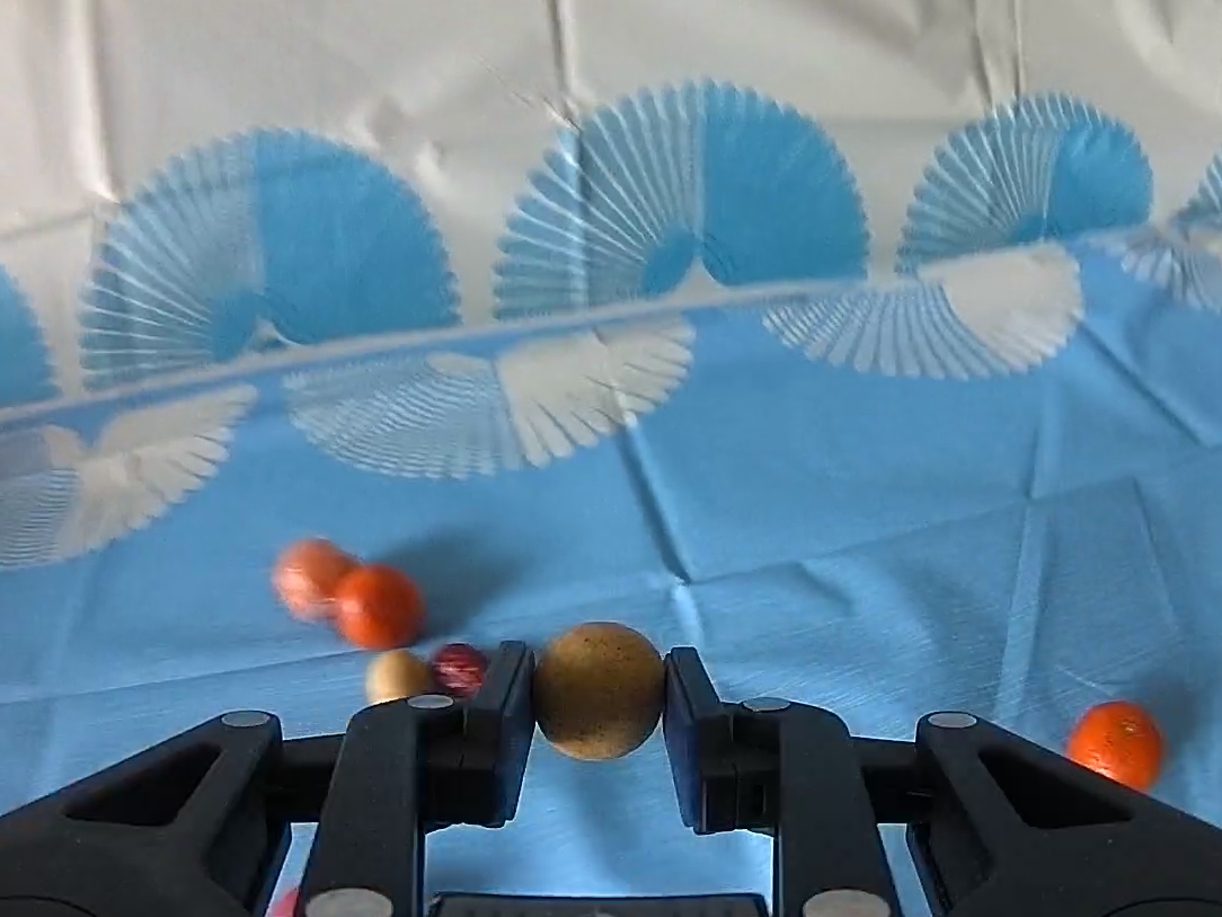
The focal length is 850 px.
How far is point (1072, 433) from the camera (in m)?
0.42
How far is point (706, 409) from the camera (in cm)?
47.8
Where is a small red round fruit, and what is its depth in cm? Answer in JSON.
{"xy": [453, 671], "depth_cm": 32.5}
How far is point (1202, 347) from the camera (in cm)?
46.9
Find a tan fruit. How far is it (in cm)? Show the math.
Pixel: (598, 681)
Edges: (598, 623), (598, 759)
Apparent size = 759 - 623 = 136 px
Actual size ≈ 2.2 cm
Distance from the camera = focal length * actual size / apparent size = 850 * 2.2 / 136 = 13.8 cm
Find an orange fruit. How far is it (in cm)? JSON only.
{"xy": [1117, 738], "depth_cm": 24.5}
